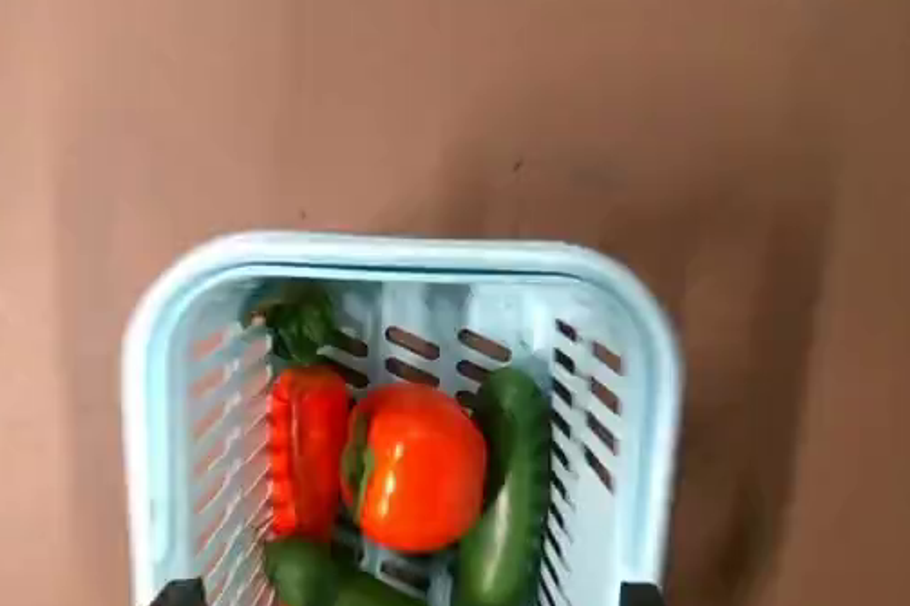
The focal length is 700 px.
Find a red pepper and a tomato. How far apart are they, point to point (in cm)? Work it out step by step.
Red pepper: at (306, 395), depth: about 36.8 cm
Tomato: at (415, 449), depth: about 34.3 cm
Offset across the image: about 6.3 cm
Depth offset = 36.8 - 34.3 = 2.5 cm
Straight-line distance = sqrt(offset across the image^2 + depth offset^2) = sqrt(6.3^2 + 2.5^2) = 6.8 cm
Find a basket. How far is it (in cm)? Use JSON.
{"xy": [436, 312], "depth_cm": 39.8}
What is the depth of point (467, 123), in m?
0.38
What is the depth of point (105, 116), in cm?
37.0
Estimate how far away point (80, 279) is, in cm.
38.7
